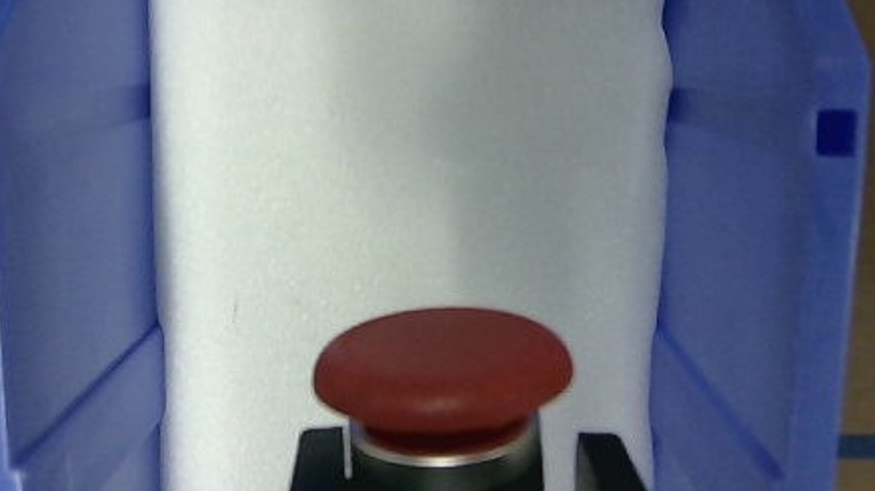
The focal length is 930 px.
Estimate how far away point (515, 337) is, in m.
0.15
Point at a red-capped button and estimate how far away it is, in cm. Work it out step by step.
Pixel: (443, 377)
Endpoints: (315, 377), (571, 377)
Size in pixels = 571 - 315 = 256 px
Physical size ~ 4.0 cm
Depth = focal length * physical size / size in pixels = 930 * 4.0 / 256 = 14.5 cm
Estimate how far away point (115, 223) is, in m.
0.28
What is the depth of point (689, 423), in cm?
27.3
